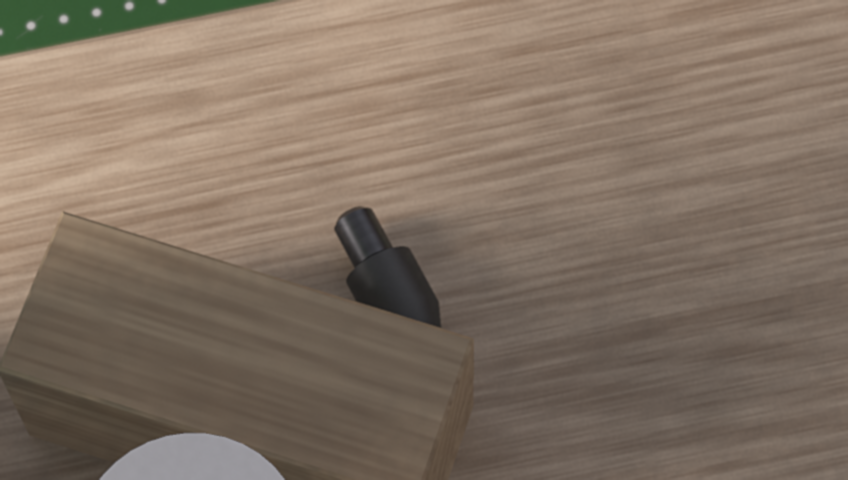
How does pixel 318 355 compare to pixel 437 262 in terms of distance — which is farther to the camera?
pixel 437 262

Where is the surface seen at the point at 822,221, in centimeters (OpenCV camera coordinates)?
(9.1, -0.4, 62.8)

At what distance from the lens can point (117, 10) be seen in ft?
4.820

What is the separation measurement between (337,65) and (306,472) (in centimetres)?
12.0

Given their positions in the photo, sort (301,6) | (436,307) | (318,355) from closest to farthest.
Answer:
(318,355)
(436,307)
(301,6)

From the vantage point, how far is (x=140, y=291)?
574 mm

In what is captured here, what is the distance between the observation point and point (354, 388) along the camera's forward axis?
0.565m

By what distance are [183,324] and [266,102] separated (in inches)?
3.40

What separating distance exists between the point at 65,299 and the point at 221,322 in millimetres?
33

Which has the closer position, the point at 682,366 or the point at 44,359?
the point at 44,359

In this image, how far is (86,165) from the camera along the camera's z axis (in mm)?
635

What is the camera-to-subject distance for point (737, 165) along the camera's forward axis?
633 mm

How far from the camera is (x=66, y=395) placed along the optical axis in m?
0.569

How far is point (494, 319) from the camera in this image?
62.0 cm

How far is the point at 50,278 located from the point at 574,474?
0.123 meters

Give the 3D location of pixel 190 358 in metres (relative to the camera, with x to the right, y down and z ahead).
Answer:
(-0.048, 0.024, 0.568)

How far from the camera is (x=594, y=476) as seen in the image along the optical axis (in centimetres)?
60.7
